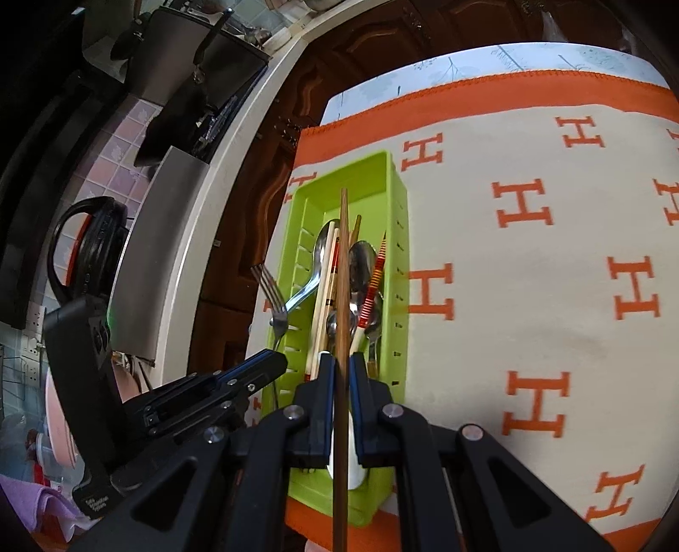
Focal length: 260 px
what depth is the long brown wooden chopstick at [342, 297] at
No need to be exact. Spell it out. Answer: Six inches.
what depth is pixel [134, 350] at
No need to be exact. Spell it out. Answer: Eleven inches.
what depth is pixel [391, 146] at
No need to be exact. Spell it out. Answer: Ten inches.
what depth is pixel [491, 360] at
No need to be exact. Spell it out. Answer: Six inches.
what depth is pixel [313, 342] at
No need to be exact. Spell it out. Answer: Nine inches.
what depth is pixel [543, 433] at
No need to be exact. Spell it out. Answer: Four inches.
